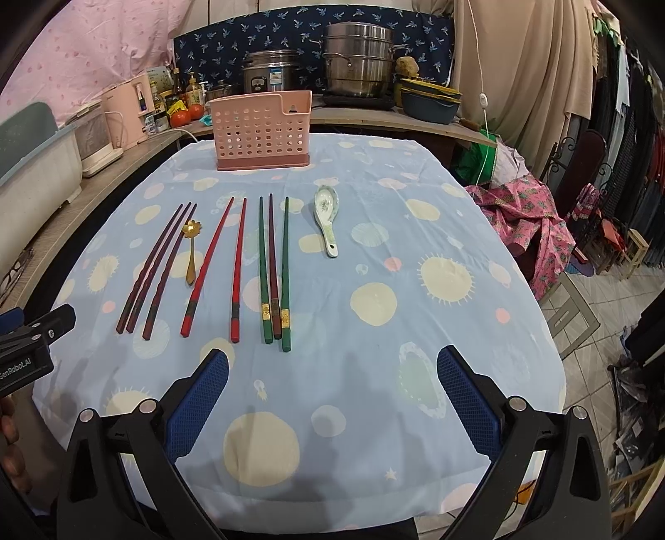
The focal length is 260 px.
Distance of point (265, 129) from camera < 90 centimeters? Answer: yes
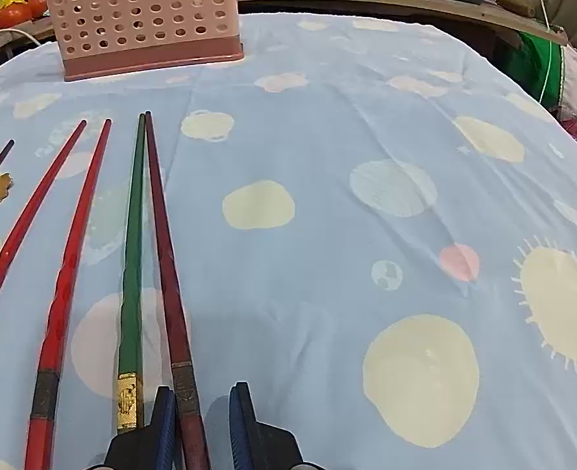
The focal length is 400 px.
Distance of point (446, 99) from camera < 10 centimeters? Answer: no
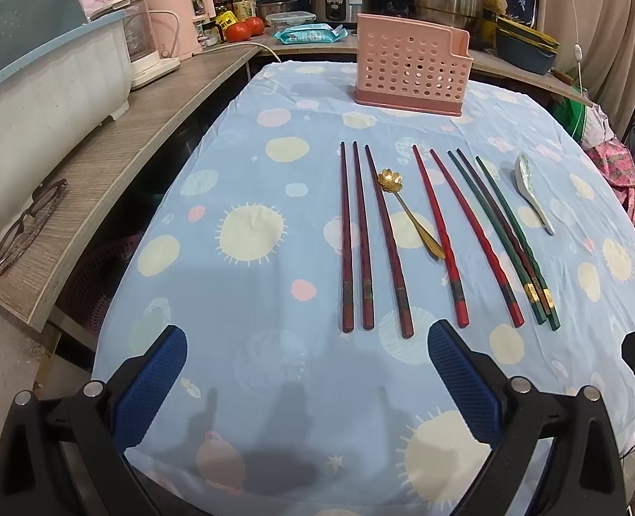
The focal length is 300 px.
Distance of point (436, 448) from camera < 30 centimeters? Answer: yes
